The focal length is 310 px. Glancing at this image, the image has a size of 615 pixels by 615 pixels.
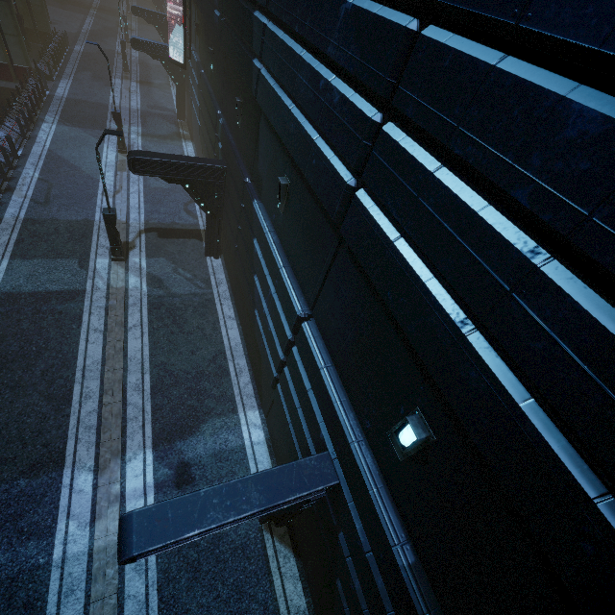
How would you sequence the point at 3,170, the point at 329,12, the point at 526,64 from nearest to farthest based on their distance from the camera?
the point at 526,64, the point at 329,12, the point at 3,170

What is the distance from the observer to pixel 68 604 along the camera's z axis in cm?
709

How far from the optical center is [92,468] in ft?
29.2

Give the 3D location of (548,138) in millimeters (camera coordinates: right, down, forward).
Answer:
(1809, -1267, 2311)

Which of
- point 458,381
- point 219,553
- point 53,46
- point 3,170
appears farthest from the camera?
point 53,46

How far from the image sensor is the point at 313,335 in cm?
662

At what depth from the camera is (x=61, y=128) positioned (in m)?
20.5

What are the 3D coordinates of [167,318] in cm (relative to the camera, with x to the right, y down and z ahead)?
(-587, 46, 1291)

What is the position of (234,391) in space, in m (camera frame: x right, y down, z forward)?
(-2.73, 3.17, 11.58)

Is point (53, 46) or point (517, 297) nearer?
point (517, 297)

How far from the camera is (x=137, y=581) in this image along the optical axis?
301 inches

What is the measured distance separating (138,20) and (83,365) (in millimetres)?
59719

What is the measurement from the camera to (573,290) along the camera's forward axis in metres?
2.26

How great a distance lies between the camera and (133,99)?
26.7 m

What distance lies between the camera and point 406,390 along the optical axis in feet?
13.9

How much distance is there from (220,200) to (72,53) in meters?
32.1

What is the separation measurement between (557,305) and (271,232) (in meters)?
7.37

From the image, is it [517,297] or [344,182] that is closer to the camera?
[517,297]

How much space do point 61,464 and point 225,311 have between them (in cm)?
749

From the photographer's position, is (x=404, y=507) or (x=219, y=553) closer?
(x=404, y=507)

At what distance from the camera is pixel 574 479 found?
2.33 m

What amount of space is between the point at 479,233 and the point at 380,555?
4.93 m

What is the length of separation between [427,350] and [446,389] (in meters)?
0.47
